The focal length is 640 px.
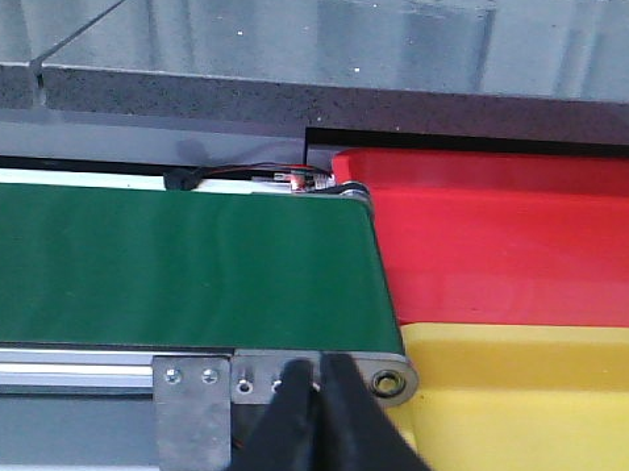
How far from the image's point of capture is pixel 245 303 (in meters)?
0.312

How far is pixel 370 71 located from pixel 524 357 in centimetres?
31.9

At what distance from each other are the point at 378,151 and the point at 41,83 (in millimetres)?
293

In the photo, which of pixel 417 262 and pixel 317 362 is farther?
pixel 417 262

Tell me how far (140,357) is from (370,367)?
0.330 ft

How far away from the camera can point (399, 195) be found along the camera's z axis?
22.98 inches

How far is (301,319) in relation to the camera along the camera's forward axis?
305 mm

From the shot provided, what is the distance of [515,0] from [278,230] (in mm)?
785

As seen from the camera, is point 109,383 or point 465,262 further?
point 465,262

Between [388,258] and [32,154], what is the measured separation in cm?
34.2

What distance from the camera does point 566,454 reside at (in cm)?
32.9

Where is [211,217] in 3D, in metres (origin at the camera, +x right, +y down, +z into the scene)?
(-0.062, -0.011, 0.384)

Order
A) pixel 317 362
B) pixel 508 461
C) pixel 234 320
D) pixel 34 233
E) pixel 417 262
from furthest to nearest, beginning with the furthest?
1. pixel 417 262
2. pixel 34 233
3. pixel 508 461
4. pixel 234 320
5. pixel 317 362

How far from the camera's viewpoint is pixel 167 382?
285 mm

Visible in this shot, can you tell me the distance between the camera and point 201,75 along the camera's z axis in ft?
1.765

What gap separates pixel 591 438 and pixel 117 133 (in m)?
0.448

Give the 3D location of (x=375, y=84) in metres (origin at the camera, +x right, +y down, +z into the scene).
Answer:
(0.052, -0.128, 0.548)

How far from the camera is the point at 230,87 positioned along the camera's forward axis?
542 mm

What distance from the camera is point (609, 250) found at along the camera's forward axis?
524mm

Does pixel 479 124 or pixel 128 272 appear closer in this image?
pixel 128 272

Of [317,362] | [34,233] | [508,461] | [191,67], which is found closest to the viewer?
[317,362]

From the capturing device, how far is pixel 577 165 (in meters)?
0.585

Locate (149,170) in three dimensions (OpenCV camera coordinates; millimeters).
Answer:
(-153, -60, 600)
